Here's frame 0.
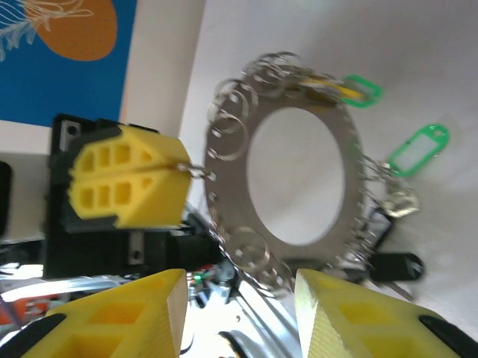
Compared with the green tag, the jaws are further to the left in the image.
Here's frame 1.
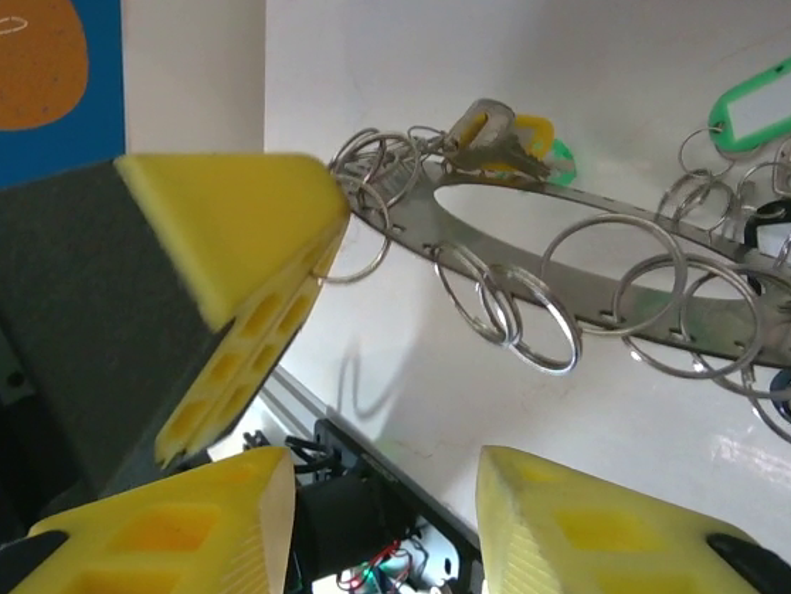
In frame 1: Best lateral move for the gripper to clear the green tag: left.
